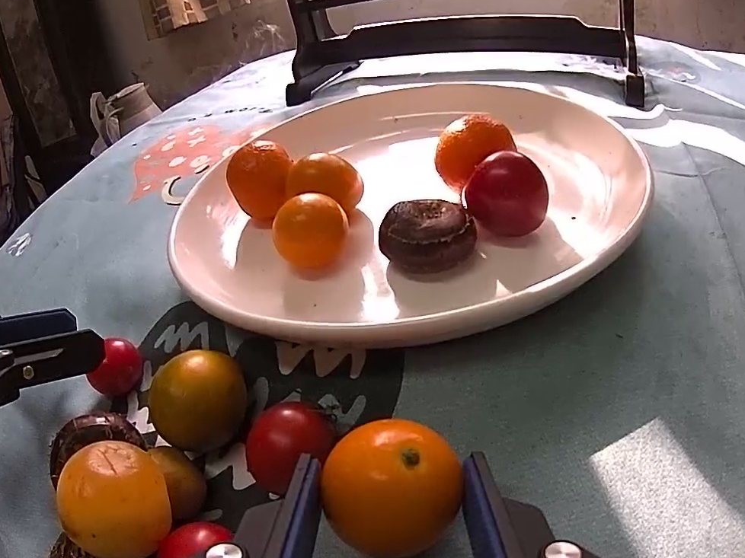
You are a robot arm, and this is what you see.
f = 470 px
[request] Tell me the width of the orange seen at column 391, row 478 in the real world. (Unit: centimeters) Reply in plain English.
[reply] Side to side, the width of the orange seen at column 391, row 478 is about 3.5 cm.
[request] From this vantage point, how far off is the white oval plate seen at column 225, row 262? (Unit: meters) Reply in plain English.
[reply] The white oval plate seen at column 225, row 262 appears at a camera distance of 0.232 m.
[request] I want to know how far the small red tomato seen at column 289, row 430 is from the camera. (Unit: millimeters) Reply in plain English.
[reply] From the lens, the small red tomato seen at column 289, row 430 is about 142 mm away.
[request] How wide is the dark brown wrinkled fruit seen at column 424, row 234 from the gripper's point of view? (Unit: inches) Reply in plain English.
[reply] For the dark brown wrinkled fruit seen at column 424, row 234, the width is 1.6 in.
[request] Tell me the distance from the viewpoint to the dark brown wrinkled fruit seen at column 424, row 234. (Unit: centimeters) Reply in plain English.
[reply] In this image, the depth of the dark brown wrinkled fruit seen at column 424, row 234 is roughly 18.9 cm.
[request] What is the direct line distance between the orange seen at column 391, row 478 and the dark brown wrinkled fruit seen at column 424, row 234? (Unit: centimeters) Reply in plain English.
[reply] The vector from the orange seen at column 391, row 478 to the dark brown wrinkled fruit seen at column 424, row 234 has a length of 11.3 cm.
